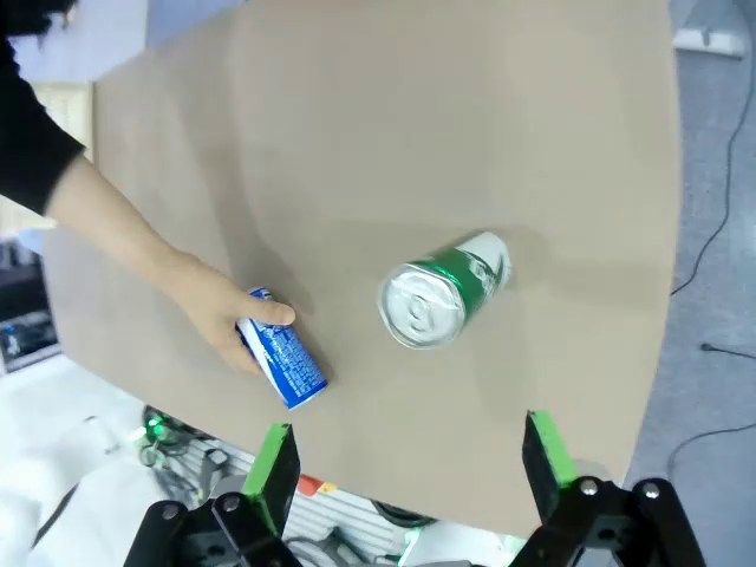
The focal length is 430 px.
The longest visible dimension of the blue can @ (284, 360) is 0.097 m.
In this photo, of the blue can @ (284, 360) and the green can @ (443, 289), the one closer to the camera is the green can.
